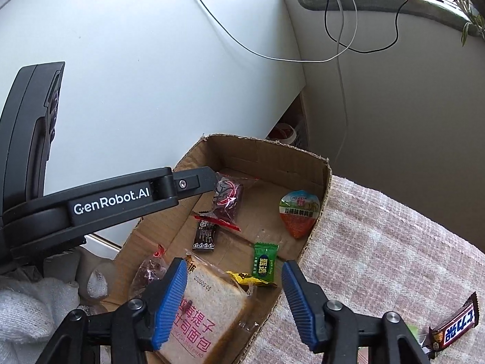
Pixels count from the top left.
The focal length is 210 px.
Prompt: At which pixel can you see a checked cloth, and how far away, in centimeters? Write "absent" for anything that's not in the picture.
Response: (385, 254), 17.2 cm

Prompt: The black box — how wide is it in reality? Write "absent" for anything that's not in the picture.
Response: absent

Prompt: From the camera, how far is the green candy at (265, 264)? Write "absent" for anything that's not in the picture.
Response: about 20.9 cm

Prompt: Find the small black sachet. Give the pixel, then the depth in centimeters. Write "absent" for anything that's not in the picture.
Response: (206, 235), 24.9 cm

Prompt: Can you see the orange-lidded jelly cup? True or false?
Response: true

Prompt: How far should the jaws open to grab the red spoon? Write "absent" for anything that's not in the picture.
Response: absent

